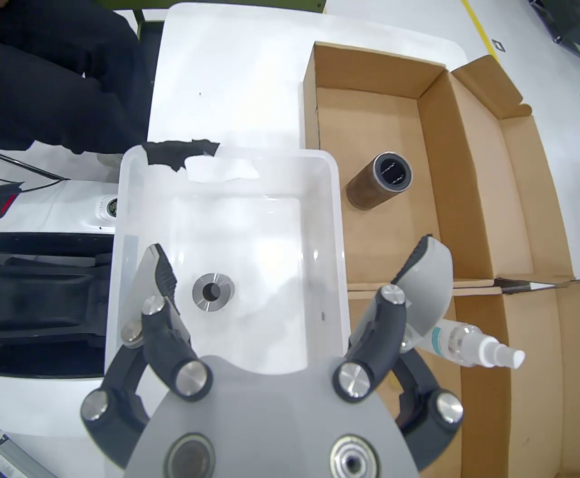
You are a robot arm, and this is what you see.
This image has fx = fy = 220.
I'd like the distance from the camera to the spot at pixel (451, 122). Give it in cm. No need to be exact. 30
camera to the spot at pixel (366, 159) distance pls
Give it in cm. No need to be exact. 32
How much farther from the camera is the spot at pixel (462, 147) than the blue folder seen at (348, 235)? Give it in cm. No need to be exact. No blue folder in this image.
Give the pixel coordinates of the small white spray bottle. (472, 347)
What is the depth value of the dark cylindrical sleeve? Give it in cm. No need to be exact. 24
